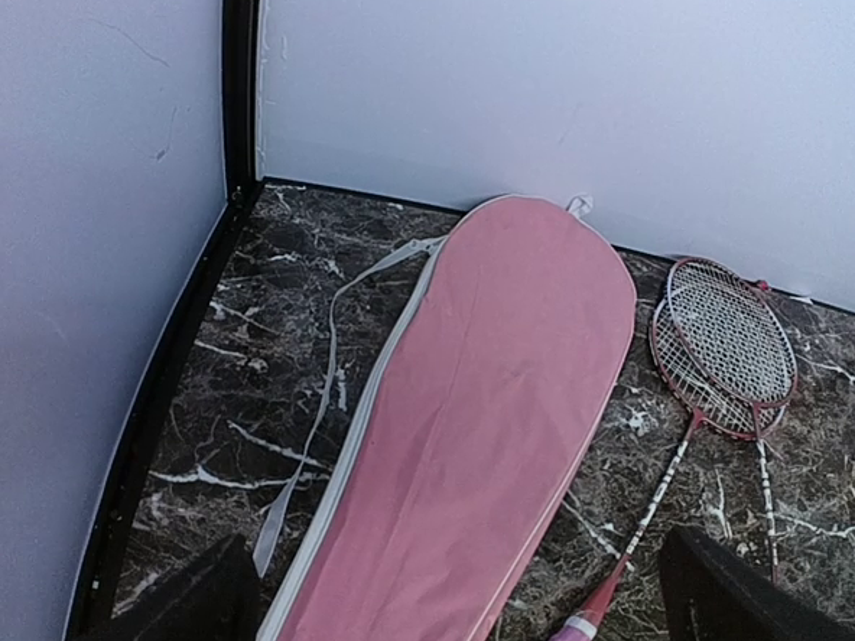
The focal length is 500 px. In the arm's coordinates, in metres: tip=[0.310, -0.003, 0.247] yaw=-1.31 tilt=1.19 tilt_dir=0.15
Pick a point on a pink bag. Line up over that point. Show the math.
Pink bag: pixel (498, 365)
Spot straight below the gripper: (364, 640)
Gap right in the image ~ 0.097 m
Gap up in the image ~ 0.227 m
Image right, in the arm's axes = (cos(yaw), sin(yaw)) = (cos(-1.31), sin(-1.31)) = (0.258, -0.966)
Image up, in the arm's axes = (-sin(yaw), cos(yaw)) = (0.966, 0.258)
Move = gap right * image right + gap up * image up = 0.097 * (0.258, -0.966) + 0.227 * (0.966, 0.258) = (0.244, -0.035) m
Target = tip + move = (0.310, -0.003) + (0.244, -0.035) = (0.554, -0.038) m
Distance to move = sqrt(0.244**2 + (-0.035)**2) = 0.246 m
Already lined up (within 0.02 m)? 0.246 >= 0.02, so no
